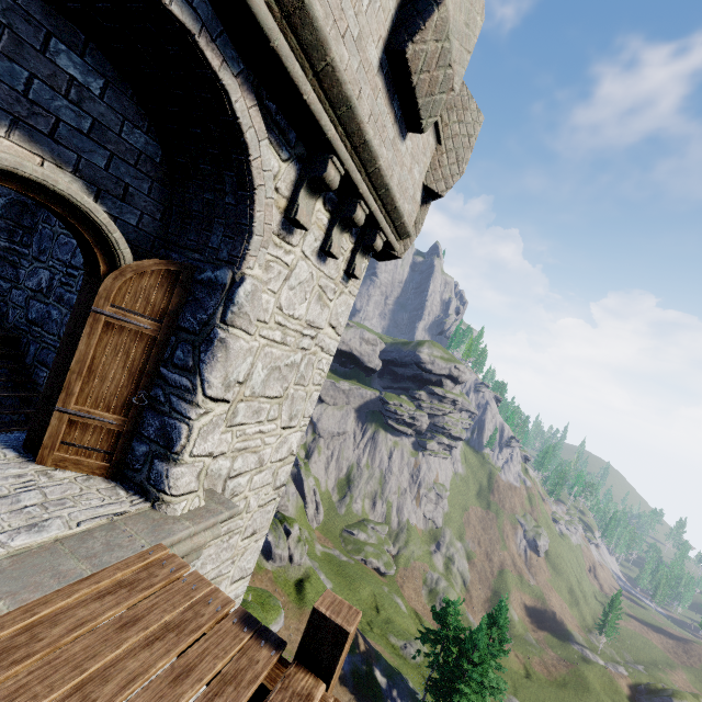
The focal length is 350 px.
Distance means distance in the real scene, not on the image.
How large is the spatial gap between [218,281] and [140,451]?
6.99 ft

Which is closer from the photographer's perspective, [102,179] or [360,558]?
[102,179]

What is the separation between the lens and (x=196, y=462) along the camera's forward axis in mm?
3992

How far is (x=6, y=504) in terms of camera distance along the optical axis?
3141 mm

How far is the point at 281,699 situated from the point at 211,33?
190 inches

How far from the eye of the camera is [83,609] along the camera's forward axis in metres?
2.52

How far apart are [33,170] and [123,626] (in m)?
3.66

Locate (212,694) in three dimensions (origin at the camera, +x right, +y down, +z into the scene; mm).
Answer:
(-903, 2237, 2283)

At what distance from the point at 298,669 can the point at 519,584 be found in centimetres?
9534

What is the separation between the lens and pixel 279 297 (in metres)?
4.66

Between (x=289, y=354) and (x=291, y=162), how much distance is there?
8.54 feet

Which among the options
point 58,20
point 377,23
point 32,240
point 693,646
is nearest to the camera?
point 58,20

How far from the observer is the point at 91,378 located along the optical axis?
12.8 feet

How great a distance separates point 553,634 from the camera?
70062mm

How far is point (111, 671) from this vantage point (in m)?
2.20

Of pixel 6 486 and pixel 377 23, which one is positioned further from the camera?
pixel 377 23

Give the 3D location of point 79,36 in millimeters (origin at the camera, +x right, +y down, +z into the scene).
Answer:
(-2329, -2696, 3012)

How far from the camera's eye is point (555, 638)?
69125 mm

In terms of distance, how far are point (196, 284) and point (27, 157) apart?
1676mm

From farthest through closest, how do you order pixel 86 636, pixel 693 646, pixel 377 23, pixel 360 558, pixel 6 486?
pixel 693 646
pixel 360 558
pixel 377 23
pixel 6 486
pixel 86 636

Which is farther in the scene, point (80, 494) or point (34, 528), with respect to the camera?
point (80, 494)

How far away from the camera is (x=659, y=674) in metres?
68.1

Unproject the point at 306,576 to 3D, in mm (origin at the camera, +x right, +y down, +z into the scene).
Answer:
(-5082, 25788, 40156)
